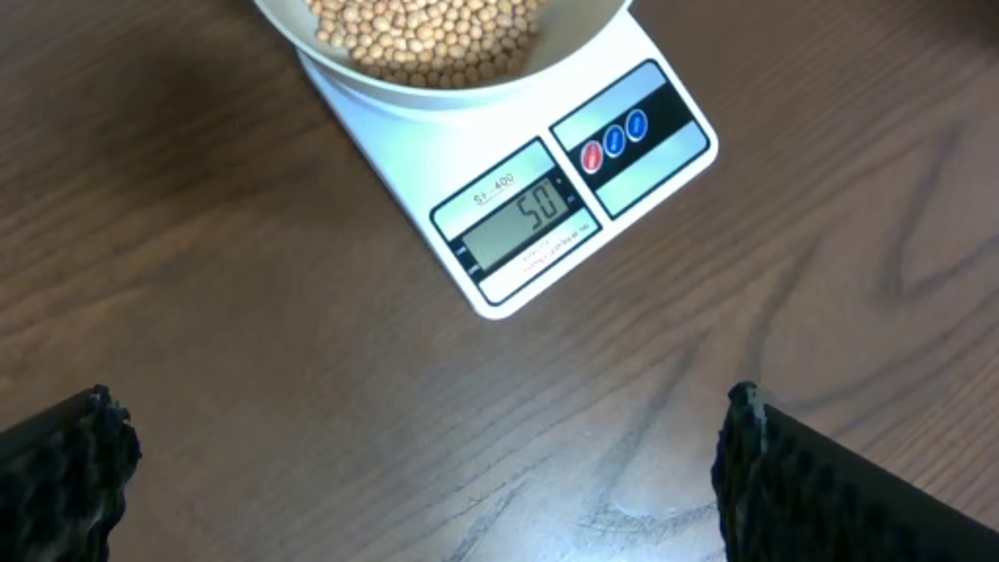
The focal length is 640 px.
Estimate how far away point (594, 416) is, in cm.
30.5
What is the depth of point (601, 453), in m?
0.302
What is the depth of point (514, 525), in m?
0.294
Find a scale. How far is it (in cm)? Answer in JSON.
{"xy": [523, 178], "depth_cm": 30.6}
